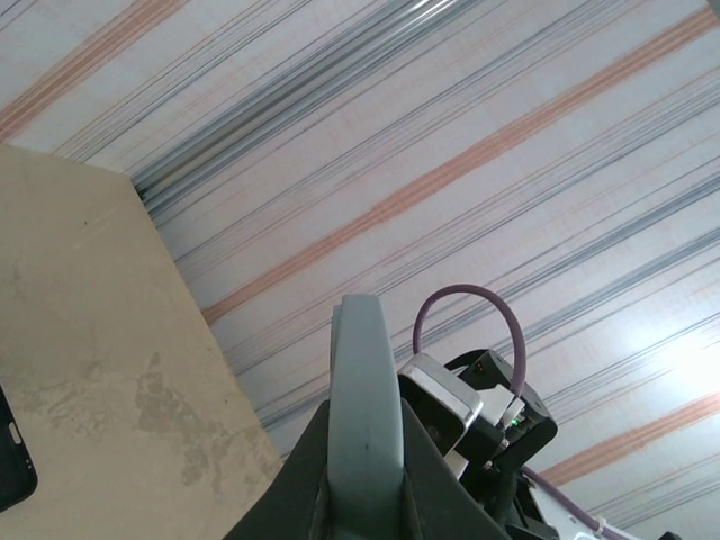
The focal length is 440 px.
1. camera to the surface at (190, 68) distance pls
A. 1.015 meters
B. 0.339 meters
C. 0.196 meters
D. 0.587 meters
D
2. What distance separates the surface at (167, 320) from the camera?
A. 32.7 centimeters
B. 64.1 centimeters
B
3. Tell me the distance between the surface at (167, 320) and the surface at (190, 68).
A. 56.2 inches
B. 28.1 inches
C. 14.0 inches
C
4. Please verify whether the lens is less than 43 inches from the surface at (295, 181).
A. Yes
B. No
A
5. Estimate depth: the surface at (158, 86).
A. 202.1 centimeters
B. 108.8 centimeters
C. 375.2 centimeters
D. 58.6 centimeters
D
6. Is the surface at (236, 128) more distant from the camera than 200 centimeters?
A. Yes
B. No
B
